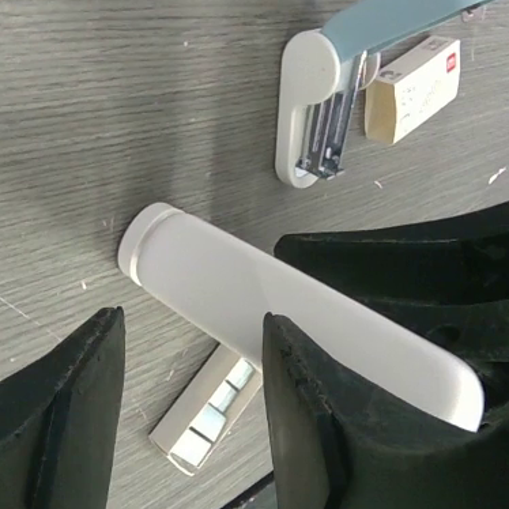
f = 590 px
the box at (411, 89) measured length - 5.7 cm
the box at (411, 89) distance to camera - 26.0 cm
